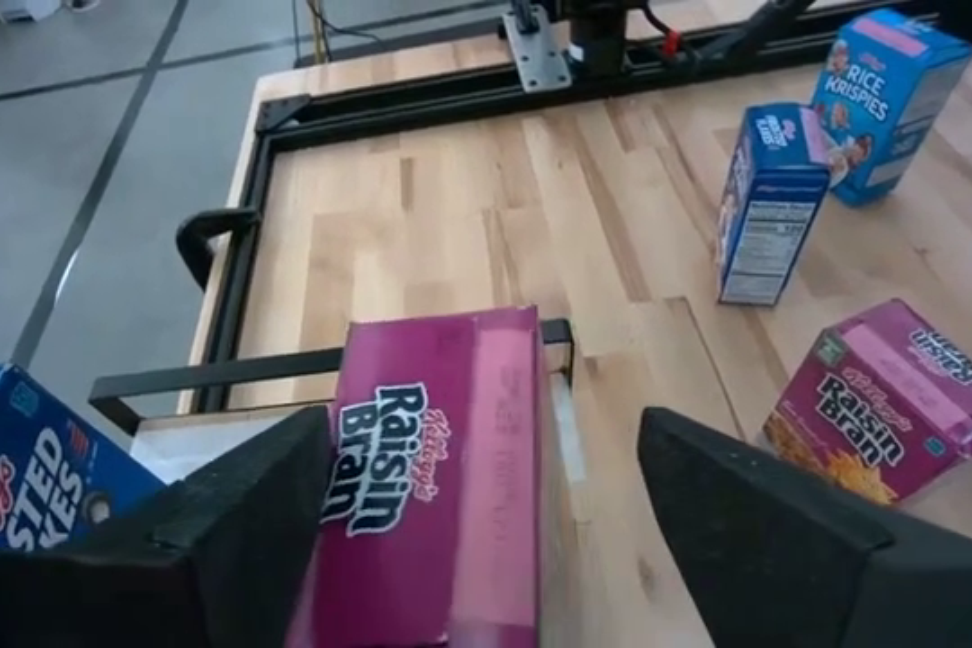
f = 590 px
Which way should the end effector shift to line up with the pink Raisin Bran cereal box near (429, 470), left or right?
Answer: Left.
